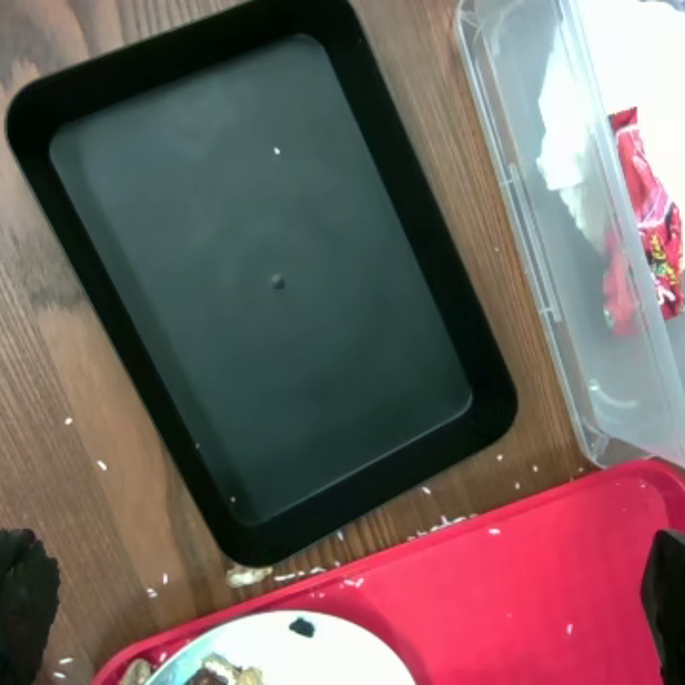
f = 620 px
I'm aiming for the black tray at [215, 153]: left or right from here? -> left
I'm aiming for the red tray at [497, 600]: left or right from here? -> right
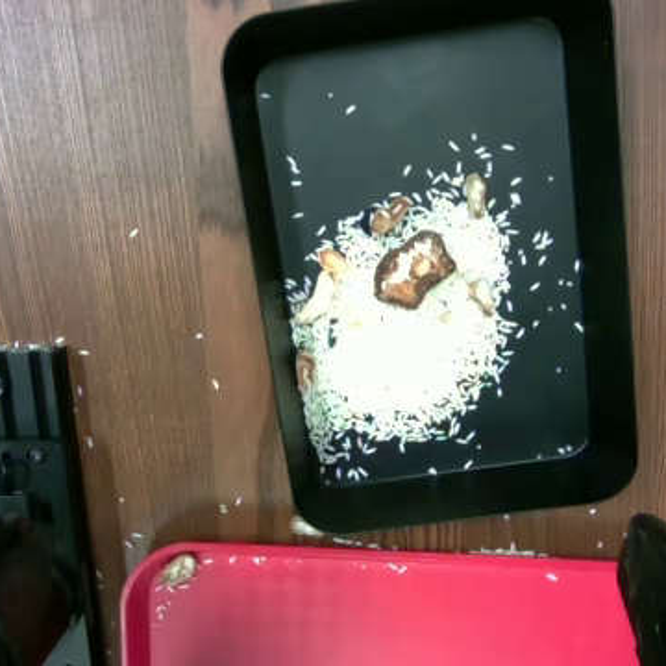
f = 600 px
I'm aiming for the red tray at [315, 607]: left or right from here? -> left
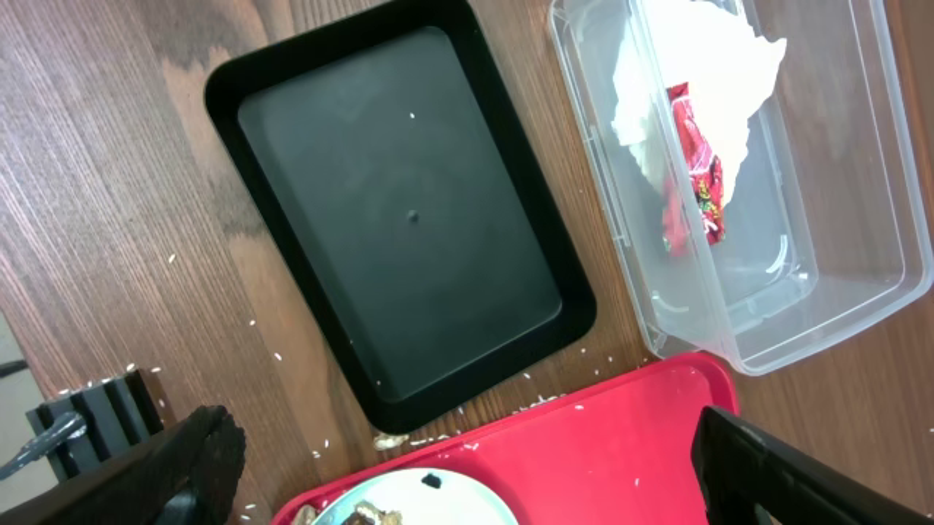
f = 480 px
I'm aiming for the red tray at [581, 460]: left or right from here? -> right
